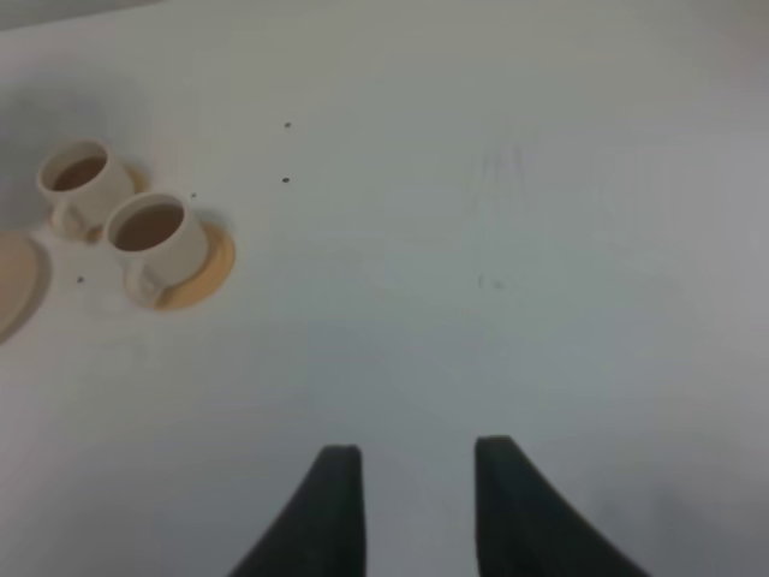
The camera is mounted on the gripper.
the coaster near (196, 289) distance to camera (centimetres): 47.8
the coaster near (196, 289) lateral offset from jaws (centimetres; use signs: + is right): -12.6
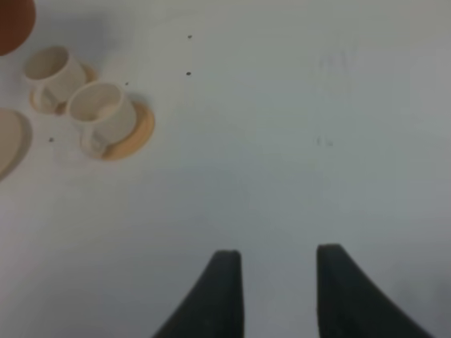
the coaster near (123, 149) distance to camera (centimetres): 47.5
the coaster near (123, 149) lateral offset from jaws (centimetres; use signs: + is right): -13.2
